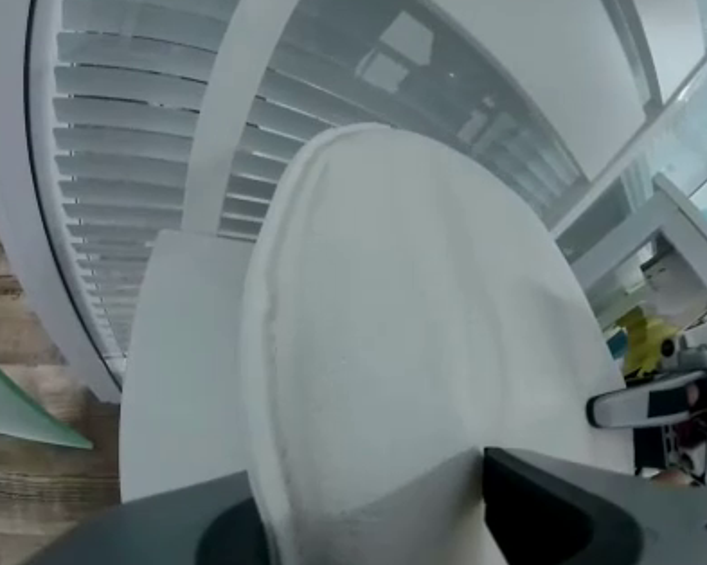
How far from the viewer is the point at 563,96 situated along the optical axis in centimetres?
15.5

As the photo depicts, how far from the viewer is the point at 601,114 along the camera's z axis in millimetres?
166

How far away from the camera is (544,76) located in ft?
0.470

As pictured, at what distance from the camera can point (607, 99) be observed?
15.5 centimetres

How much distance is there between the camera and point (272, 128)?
0.178m

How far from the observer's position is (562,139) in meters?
0.185

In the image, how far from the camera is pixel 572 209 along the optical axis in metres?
0.249

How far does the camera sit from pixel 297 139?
0.189 metres

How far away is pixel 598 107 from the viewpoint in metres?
0.161
